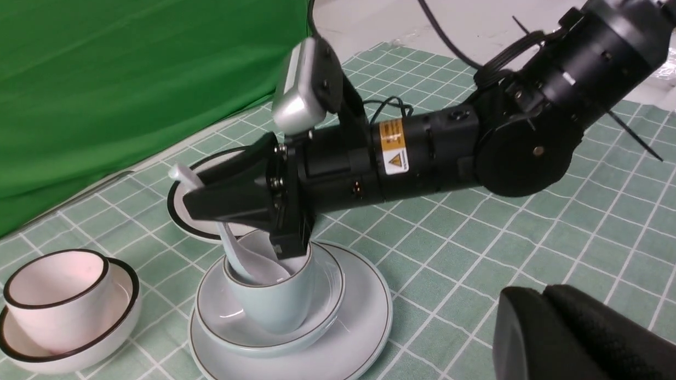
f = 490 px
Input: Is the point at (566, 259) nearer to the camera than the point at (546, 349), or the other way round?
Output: point at (546, 349)
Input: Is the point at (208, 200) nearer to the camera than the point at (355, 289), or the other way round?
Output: point at (208, 200)
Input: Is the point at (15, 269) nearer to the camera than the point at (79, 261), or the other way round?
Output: point at (79, 261)
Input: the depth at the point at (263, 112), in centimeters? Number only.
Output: 79.7
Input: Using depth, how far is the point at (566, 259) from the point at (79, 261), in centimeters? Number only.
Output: 46.1
